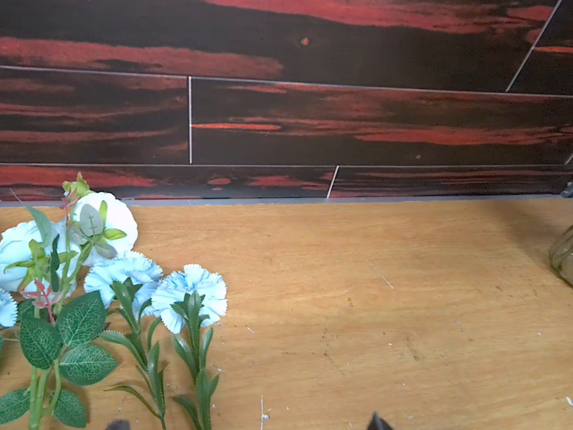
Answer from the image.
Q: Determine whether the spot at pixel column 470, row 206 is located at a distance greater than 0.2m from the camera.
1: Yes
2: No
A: 1
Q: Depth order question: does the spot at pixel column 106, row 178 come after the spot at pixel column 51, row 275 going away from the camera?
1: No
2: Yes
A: 2
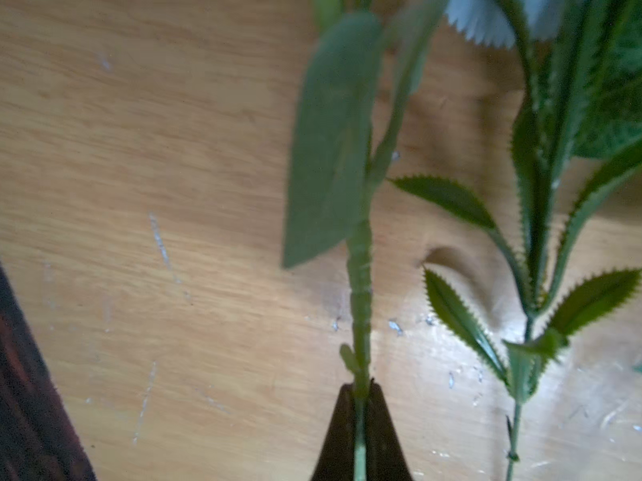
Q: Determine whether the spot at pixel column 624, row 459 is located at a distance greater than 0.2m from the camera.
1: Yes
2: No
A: 2
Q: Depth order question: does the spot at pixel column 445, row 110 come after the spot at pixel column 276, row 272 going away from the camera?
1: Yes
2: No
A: 2
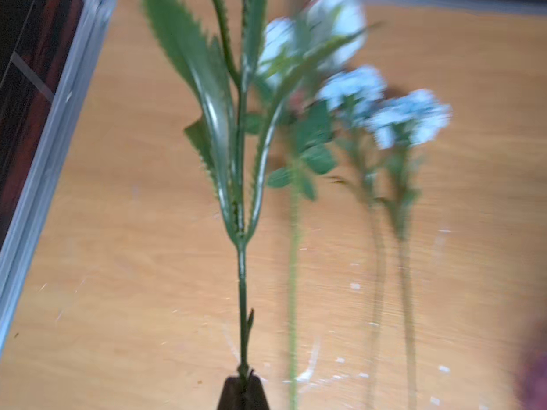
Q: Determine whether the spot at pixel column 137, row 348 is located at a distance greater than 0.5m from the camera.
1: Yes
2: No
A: 2
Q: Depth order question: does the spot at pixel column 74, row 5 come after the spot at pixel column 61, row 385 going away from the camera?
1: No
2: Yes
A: 2
